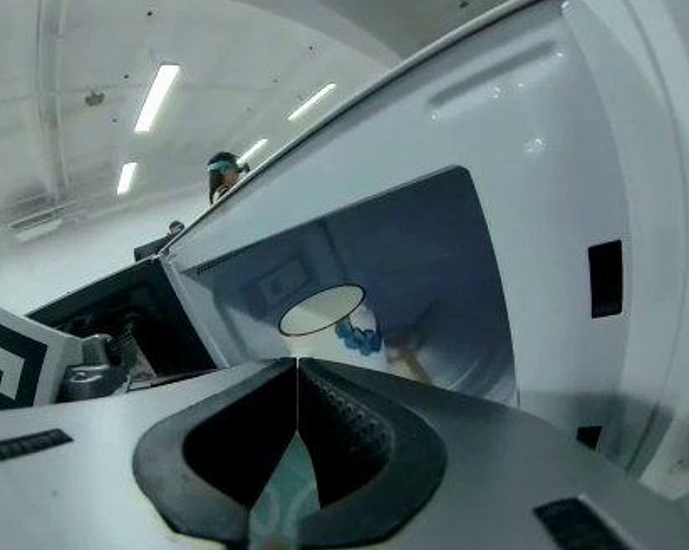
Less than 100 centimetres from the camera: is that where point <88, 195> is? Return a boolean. false
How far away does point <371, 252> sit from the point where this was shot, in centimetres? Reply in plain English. In camera coordinates, point <371, 252> has a depth of 40.7 centimetres.
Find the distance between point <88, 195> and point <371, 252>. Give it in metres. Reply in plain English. The 3D distance between point <88, 195> and point <371, 252> comes to 5.518 metres.
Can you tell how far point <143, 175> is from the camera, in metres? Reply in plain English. The range from the camera to point <143, 175> is 3.752 metres.
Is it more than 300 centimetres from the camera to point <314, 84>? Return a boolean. true
